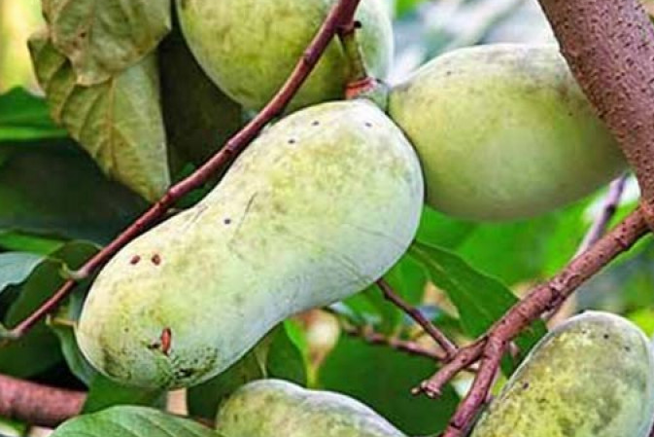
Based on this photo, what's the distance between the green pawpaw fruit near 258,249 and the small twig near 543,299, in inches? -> It's about 3.8 inches.
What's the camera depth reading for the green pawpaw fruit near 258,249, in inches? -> It's roughly 27.2 inches from the lens.
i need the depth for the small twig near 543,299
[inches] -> Approximately 28.4 inches.
